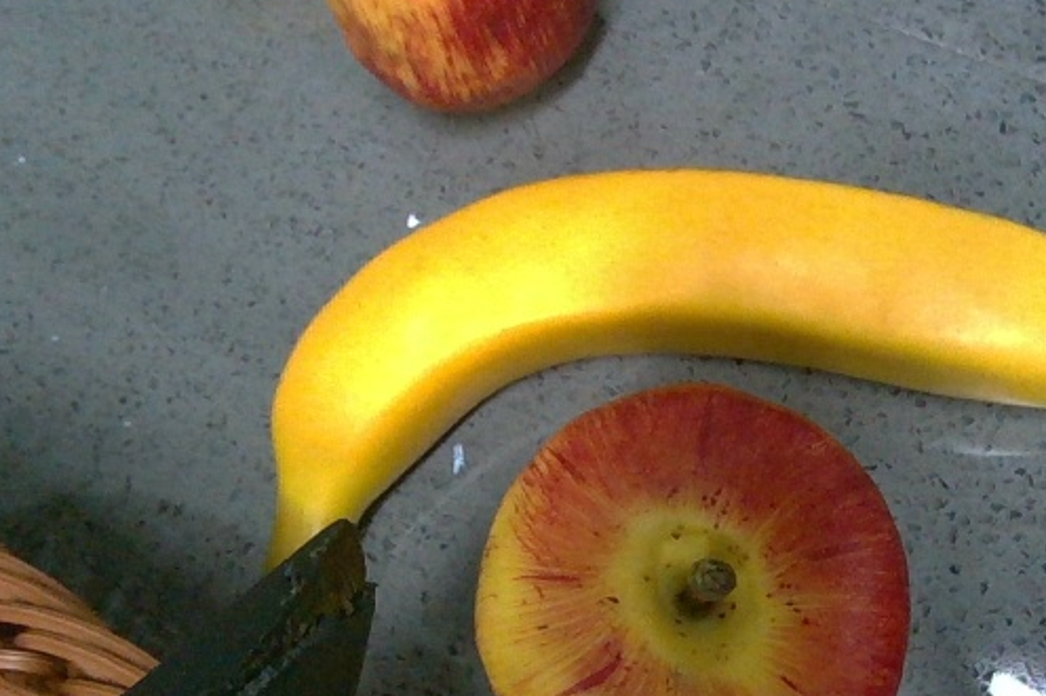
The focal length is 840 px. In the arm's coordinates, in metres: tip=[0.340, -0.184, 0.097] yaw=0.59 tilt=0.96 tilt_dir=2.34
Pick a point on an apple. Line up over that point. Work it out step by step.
Apple: pixel (694, 663)
Spot straight below the gripper: (717, 559)
Error right in the image ~ -0.004 m
Error up in the image ~ -0.014 m
Image right, in the arm's axes = (cos(yaw), sin(yaw)) = (cos(0.59), sin(0.59)) = (0.831, 0.556)
Image up, in the arm's axes = (-sin(yaw), cos(yaw)) = (-0.556, 0.831)
Move = error right * image right + error up * image up = -0.004 * (0.831, 0.556) + (-0.014) * (-0.556, 0.831) = (0.004, -0.014) m
New position = tip + move = (0.340, -0.184) + (0.004, -0.014) = (0.344, -0.198) m
Distance to move = sqrt(0.004**2 + (-0.014)**2) = 0.015 m
Already lined up (within 0.02 m)? 0.015 < 0.02, so yes
